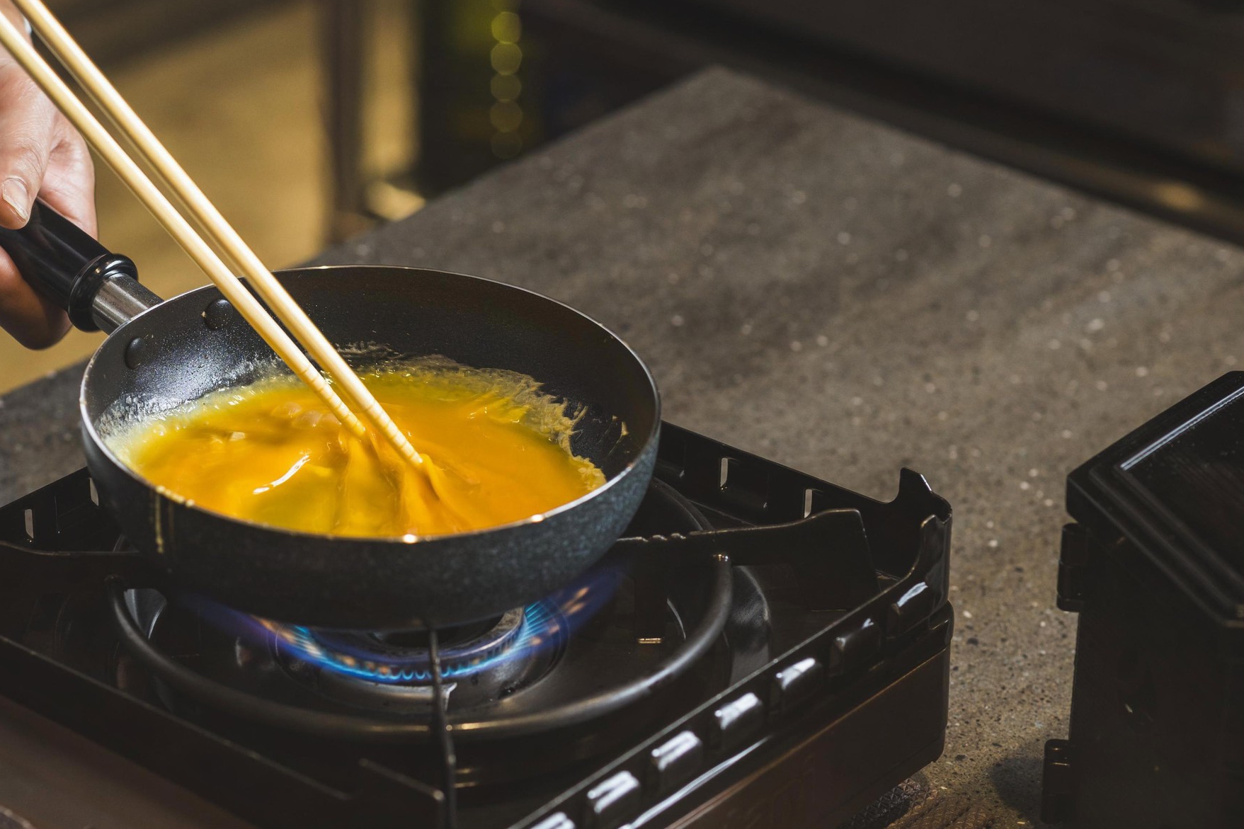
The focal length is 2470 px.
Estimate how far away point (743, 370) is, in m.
1.186
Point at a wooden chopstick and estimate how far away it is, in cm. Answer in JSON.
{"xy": [197, 203], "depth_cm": 86.0}
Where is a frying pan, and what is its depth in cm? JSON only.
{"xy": [374, 328], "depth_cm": 94.3}
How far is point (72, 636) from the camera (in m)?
0.868
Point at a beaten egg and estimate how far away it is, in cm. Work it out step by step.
Location: (364, 474)
Edges: (115, 454), (593, 464)
Size in pixels = √((593 − 115)² + (464 − 454)²) = 478 px
Physical size ≈ 17.3 cm
Depth = focal length × physical size ÷ size in pixels = 2470 × 17.3 ÷ 478 = 89.4 cm
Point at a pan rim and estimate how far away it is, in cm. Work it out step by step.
Location: (378, 541)
Edges: (80, 420), (660, 420)
Size in pixels = 660 − 80 = 580 px
Physical size ≈ 19.2 cm
Depth = focal length × physical size ÷ size in pixels = 2470 × 19.2 ÷ 580 = 81.8 cm
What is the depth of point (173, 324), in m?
0.915
